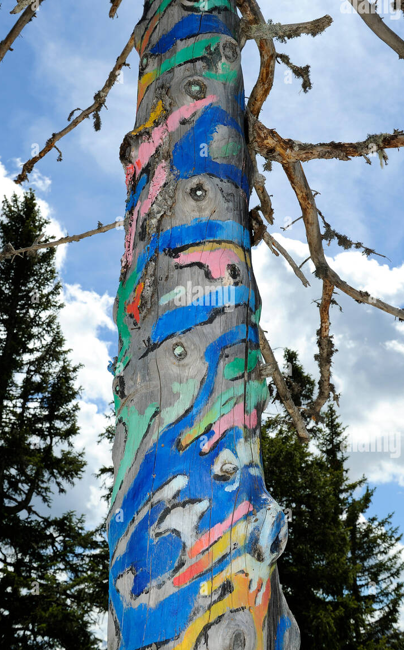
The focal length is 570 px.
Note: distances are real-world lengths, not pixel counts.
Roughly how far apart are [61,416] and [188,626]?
638 inches

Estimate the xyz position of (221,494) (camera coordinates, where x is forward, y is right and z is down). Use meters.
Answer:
(1.64, 0.06, 0.49)

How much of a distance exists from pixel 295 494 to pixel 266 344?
15.2 metres

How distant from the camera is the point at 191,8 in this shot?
7.85 feet

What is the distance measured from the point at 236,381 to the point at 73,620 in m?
13.7

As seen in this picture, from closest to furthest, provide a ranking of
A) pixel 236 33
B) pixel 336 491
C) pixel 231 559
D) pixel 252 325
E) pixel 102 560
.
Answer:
pixel 231 559 → pixel 252 325 → pixel 236 33 → pixel 102 560 → pixel 336 491

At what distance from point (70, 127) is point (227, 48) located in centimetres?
151

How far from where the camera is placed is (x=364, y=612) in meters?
16.9

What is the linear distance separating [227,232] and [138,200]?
0.37m

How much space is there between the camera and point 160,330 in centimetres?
185

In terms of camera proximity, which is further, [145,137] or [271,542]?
[145,137]

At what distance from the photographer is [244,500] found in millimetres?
1664

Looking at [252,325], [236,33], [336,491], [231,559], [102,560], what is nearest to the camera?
[231,559]

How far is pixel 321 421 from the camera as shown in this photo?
12.1 ft

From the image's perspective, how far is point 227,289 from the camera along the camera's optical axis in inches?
75.9

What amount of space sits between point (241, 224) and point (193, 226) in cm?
21

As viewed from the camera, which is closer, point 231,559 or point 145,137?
point 231,559

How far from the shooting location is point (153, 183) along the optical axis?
81.2 inches

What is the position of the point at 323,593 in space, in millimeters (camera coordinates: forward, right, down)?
(16419, 3501, 7744)

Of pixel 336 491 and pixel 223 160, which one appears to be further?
pixel 336 491

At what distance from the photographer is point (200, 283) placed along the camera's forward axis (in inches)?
74.8

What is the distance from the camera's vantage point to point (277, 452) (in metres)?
17.5

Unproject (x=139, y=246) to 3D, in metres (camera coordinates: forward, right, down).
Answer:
(2.04, -0.23, -0.28)
